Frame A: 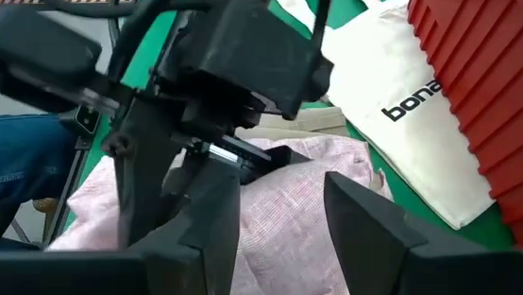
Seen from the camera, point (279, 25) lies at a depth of 137 mm.
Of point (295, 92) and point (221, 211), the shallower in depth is point (221, 211).
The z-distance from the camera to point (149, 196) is 162 mm.
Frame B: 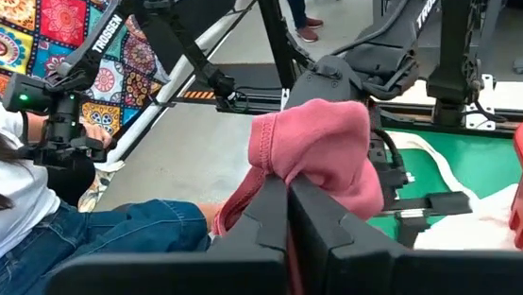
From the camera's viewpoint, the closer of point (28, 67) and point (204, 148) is point (28, 67).
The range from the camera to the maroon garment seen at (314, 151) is 108 mm.
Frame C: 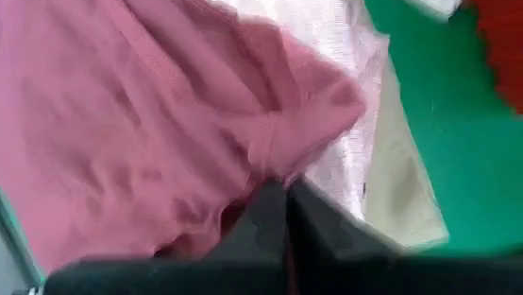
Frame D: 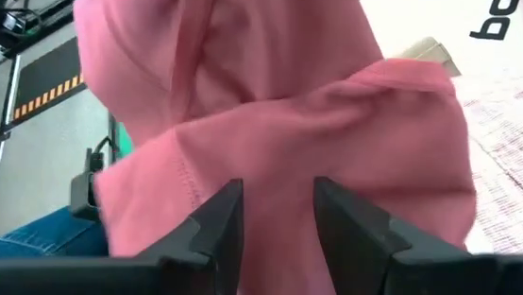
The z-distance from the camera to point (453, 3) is 310 mm.
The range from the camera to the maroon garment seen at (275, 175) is 100 mm.
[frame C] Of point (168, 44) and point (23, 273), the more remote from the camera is point (23, 273).
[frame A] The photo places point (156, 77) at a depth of 155 mm.
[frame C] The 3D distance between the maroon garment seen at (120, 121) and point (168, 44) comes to 49 mm.
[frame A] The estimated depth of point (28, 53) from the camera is 124 mm.
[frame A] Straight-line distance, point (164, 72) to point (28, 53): 57 mm.
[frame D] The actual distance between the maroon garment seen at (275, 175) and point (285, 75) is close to 32 mm.
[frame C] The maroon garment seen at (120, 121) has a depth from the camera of 163 mm.
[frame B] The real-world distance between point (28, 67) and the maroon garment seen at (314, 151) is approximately 2105 mm.
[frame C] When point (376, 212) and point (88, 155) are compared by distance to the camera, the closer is point (88, 155).
